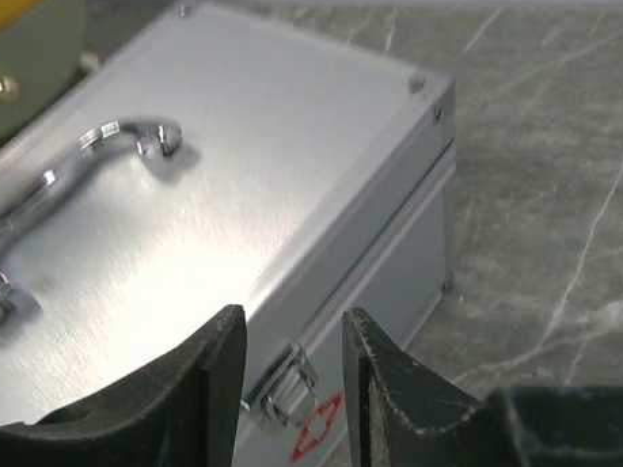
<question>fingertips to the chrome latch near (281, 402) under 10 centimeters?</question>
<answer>yes</answer>
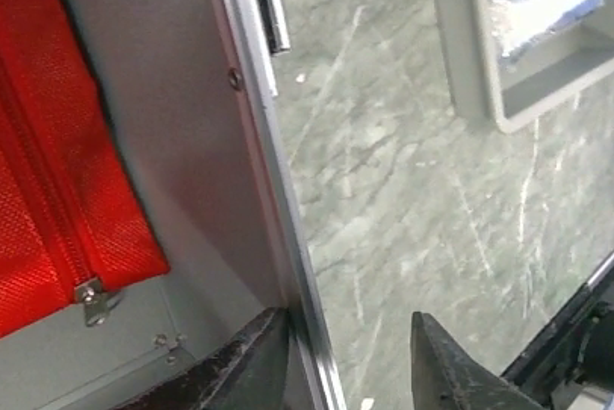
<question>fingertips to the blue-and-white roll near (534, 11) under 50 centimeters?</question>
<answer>yes</answer>
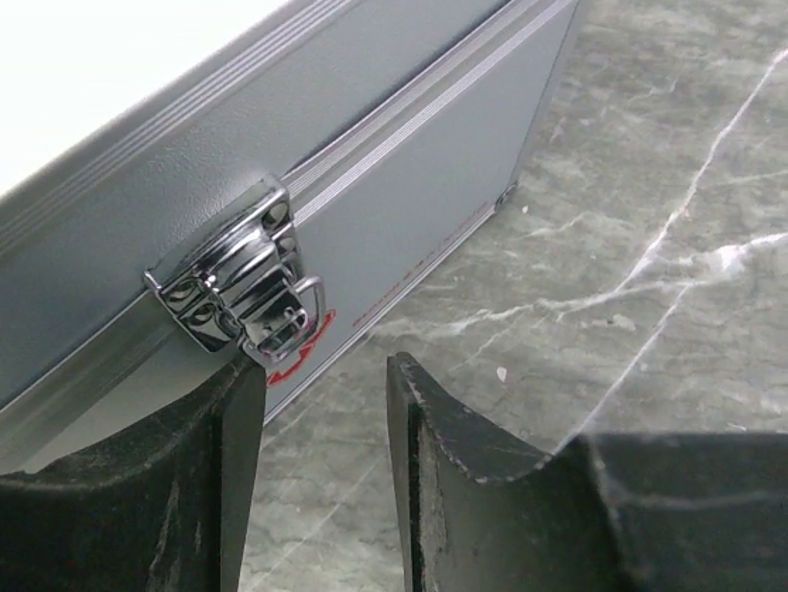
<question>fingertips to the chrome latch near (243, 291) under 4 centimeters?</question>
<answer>no</answer>
